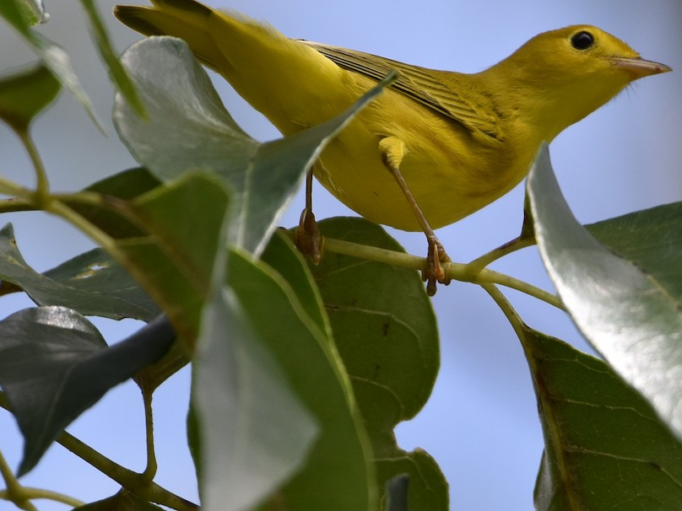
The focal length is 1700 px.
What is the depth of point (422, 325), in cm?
26.9
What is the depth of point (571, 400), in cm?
25.9
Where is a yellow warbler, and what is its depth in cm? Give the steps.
Pixel: (406, 121)
Opposite edges: (114, 13), (669, 69)
Size in the image = √((669 − 114)² + (69 − 13)²) = 558 px
Actual size ≈ 11.8 cm
Depth = focal length × actual size ÷ size in the image = 1700 × 11.8 ÷ 558 = 35.9 cm
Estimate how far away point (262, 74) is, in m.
0.344
